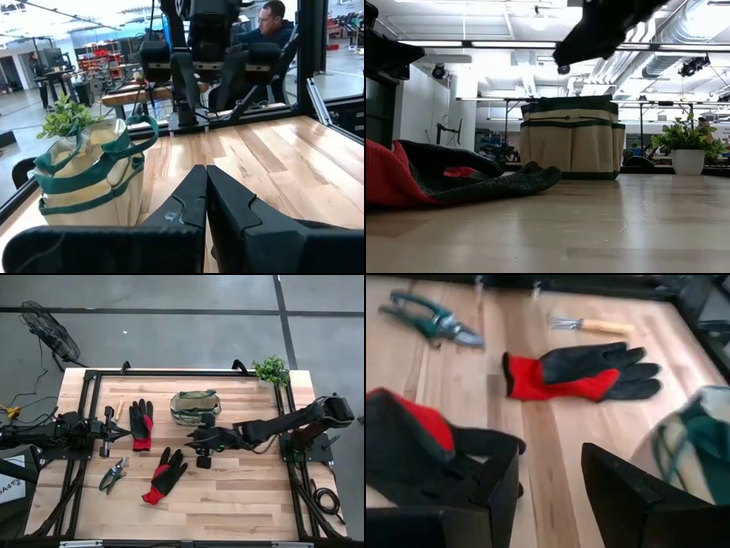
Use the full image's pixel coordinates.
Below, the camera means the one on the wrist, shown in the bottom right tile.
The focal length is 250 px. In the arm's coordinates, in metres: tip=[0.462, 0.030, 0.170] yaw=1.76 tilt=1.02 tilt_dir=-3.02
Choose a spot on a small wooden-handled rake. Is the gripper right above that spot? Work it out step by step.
Small wooden-handled rake: at (596, 325)
Going straight down, the gripper lands at: (521, 536)
Offset right in the image ≈ 0.126 m
Offset up in the image ≈ 0.342 m
Image right, in the arm's axes = (cos(yaw), sin(yaw)) = (cos(1.76), sin(1.76)) = (-0.188, 0.982)
Image up, in the arm's axes = (-sin(yaw), cos(yaw)) = (-0.982, -0.188)
Move = offset right × image right + offset up × image up = 0.126 × (-0.188, 0.982) + 0.342 × (-0.982, -0.188) = (-0.360, 0.059) m
New position = tip + move = (0.462, 0.030) + (-0.360, 0.059) = (0.102, 0.089) m
Length of the move = √((-0.360)² + 0.059²) = 0.365 m
Lined up (within 0.02 m)? 0.365 ≥ 0.02, so no
